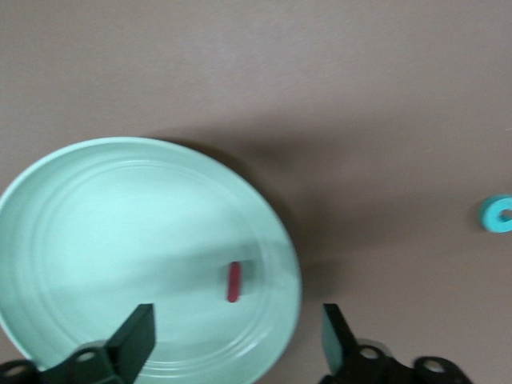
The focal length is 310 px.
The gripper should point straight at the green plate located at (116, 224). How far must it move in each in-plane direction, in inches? Left: 3.2 inches, up: 1.6 inches
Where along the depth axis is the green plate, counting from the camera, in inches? 7.9 inches
